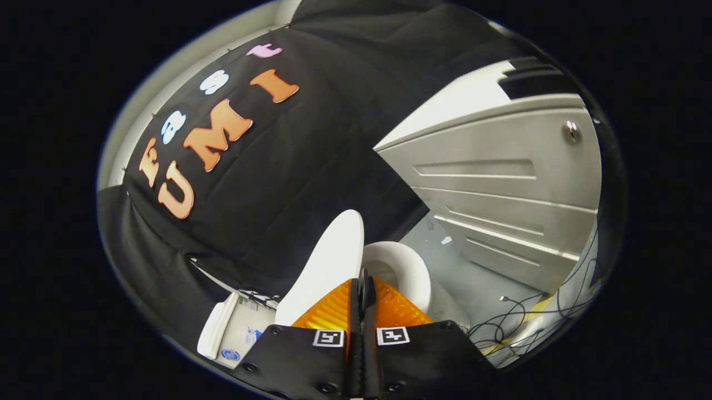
Operator: What is the distance between the camera and the spot at pixel column 300, row 140? Measure in cm.
Robot: roughly 99.3 cm
Operator: Estimate how far the black cloth wall at pixel column 312, row 166 lies from the spot at pixel column 413, row 90 in the physical scene. Measure in cm.
Robot: roughly 101.9 cm
Operator: camera to the black cloth wall at pixel column 312, row 166 distance pls
Measure in cm.
Robot: roughly 106.4 cm
Operator: What is the distance between the camera and the spot at pixel column 304, row 165? Measure in cm.
Robot: roughly 104.3 cm
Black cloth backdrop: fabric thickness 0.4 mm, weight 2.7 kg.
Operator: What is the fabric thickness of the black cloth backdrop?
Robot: The fabric of the black cloth backdrop is 0.4 mm thick.
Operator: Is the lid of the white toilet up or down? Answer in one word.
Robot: Up
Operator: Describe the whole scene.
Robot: A gripper with orange fingers and two square black-and-white markers points towards a white toilet, seen through a round fisheye lens. Behind it hangs a black cloth with colourful letters spelling "Fast UMI". A pale panelled object with a round knob stands to the right, with dark cables on the floor near it.
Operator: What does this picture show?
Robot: It shows a fisheye view from a gripper facing a white toilet in front of a black cloth decorated with letters.
